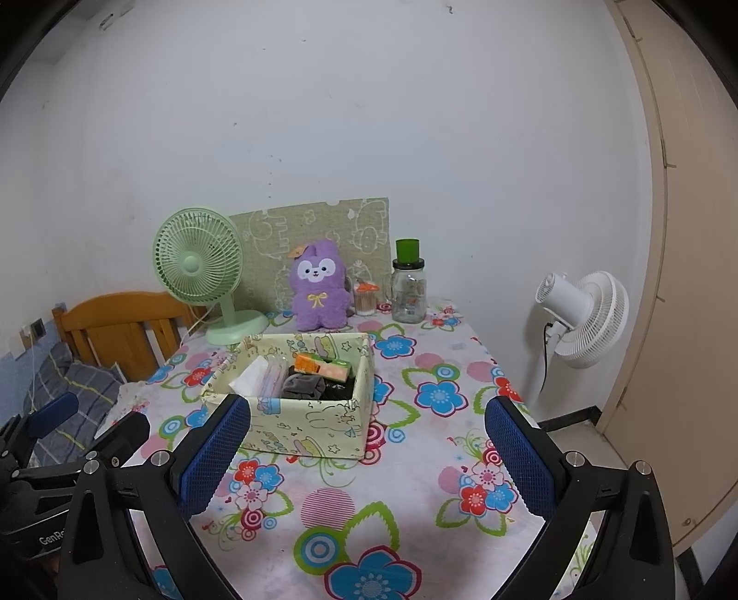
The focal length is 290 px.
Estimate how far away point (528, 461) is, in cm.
7.0
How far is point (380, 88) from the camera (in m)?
0.548
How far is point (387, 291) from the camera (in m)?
0.760
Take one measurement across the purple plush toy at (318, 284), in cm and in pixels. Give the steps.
Physical size ≈ 12.3 cm
Endpoints: (292, 287), (343, 282)
Apparent size = √((343 − 292)² + (287 − 282)²) = 51 px
